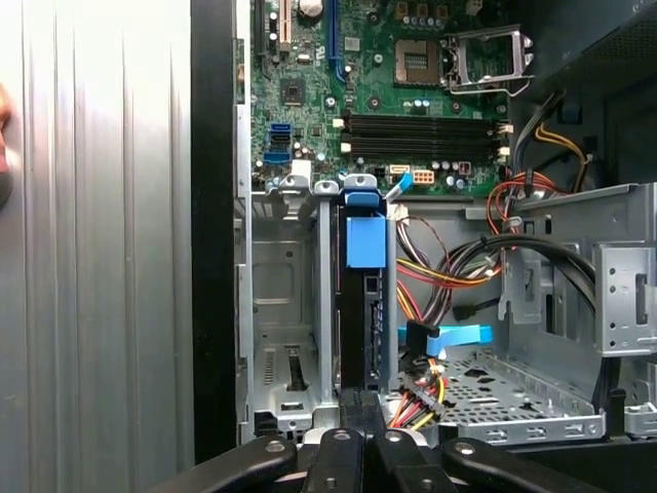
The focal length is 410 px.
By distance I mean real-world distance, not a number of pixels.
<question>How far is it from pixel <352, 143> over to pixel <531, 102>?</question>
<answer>0.182 metres</answer>
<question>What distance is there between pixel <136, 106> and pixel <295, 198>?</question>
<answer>0.203 metres</answer>
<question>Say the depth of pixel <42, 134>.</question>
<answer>0.337 metres</answer>
